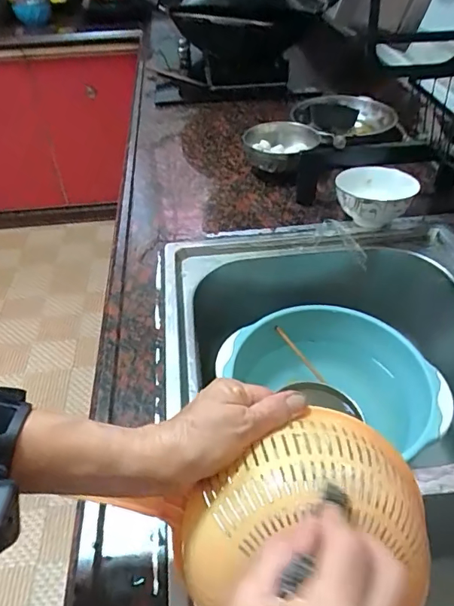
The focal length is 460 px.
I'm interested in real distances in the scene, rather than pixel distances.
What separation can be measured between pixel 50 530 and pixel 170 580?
1085mm

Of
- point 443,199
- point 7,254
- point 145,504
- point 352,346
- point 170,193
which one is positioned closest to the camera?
point 145,504

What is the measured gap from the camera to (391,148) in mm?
748

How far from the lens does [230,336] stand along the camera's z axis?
2.235 ft

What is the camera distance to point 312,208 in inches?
31.31

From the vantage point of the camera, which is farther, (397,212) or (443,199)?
(443,199)

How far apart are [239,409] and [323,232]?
480mm

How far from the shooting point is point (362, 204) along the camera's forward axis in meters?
0.684

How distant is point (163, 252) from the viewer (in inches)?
27.79

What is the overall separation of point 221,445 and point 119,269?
1.491 ft

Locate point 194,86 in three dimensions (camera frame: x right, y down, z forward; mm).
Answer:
(-92, -617, 1316)

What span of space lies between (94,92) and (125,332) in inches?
89.27

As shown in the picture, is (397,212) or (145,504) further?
(397,212)

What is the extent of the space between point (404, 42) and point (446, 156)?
0.185m

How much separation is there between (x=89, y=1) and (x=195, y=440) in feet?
8.923

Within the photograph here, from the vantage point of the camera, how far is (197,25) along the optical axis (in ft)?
4.013

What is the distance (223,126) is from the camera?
3.744 feet

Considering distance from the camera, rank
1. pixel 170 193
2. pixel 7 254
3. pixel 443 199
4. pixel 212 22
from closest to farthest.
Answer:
pixel 443 199 < pixel 170 193 < pixel 212 22 < pixel 7 254

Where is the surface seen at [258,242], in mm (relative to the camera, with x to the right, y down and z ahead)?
(50, -95, 725)

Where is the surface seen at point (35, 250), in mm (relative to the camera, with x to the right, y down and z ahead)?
(-974, -269, 2350)

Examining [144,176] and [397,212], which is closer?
[397,212]

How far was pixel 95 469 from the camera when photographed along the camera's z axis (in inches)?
11.00

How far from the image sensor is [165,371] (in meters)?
0.532
